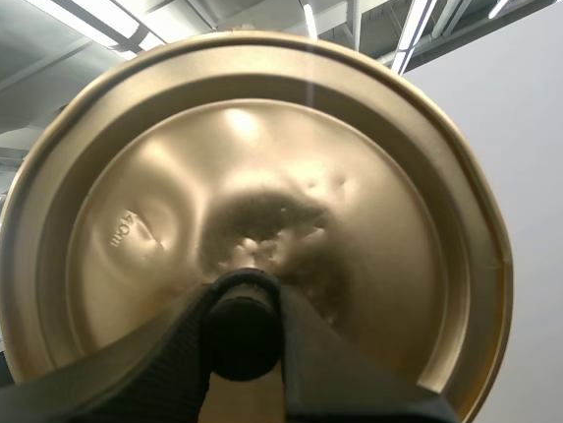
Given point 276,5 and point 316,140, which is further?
point 276,5

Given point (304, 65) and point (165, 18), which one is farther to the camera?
point (165, 18)

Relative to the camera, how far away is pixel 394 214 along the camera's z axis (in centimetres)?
15.6

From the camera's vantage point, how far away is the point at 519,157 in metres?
0.433

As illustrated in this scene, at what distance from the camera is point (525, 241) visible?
0.438 meters

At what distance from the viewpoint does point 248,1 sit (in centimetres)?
320.4

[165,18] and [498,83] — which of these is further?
[165,18]

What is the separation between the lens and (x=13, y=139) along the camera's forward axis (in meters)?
3.972

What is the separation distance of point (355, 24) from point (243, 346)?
4408 millimetres

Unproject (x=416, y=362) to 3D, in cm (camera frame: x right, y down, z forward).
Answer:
(5.6, 6.3, 15.9)

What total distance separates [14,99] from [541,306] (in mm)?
4042

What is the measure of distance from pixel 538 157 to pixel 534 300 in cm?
16.6

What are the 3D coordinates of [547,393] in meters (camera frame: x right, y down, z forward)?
(0.315, 0.216, 0.450)

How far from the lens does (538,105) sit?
0.425m

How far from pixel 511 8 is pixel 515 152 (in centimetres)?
471.1

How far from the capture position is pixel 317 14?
3681mm

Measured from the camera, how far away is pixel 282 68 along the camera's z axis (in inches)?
5.89
